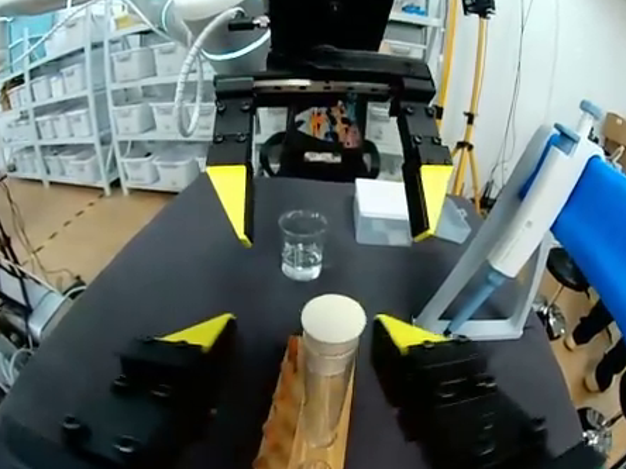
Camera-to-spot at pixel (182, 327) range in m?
0.33
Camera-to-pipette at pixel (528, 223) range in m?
0.17
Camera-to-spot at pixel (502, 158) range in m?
2.10
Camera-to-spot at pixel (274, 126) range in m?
1.73
